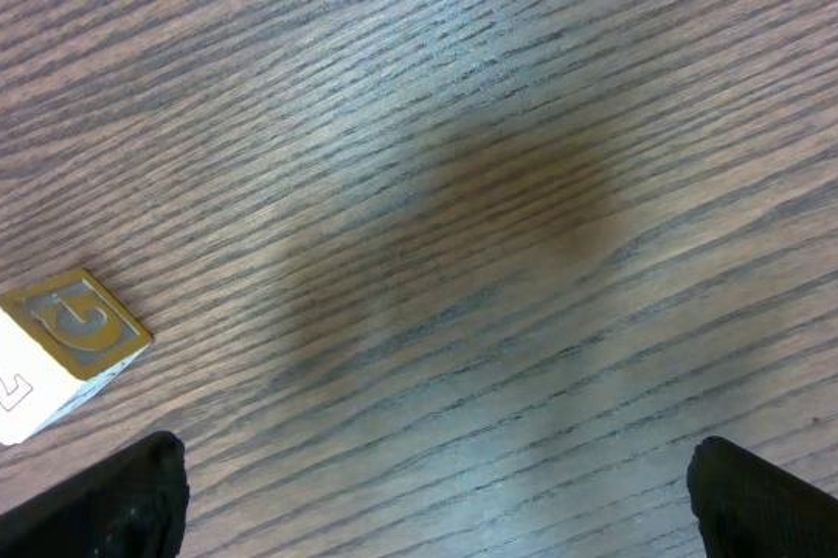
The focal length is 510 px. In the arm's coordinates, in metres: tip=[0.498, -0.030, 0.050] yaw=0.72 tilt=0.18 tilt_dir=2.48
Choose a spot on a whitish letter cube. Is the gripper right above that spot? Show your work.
Whitish letter cube: at (53, 338)
Spot straight below the gripper: (456, 349)
Gap right in the picture ≈ -0.100 m
Gap up in the picture ≈ 0.010 m
Picture right, in the arm's axes = (cos(yaw), sin(yaw)) = (cos(0.72), sin(0.72)) = (0.752, 0.659)
Picture up, in the arm's axes = (-sin(yaw), cos(yaw)) = (-0.659, 0.752)
Move = gap right · picture right + gap up · picture up = -0.100 · (0.752, 0.659) + 0.010 · (-0.659, 0.752) = (-0.082, -0.058) m
New position = tip + move = (0.498, -0.030) + (-0.082, -0.058) = (0.416, -0.088) m
Distance to move = √((-0.082)² + (-0.058)²) = 0.100 m
Lined up (within 0.02 m)? 0.100 ≥ 0.02, so no
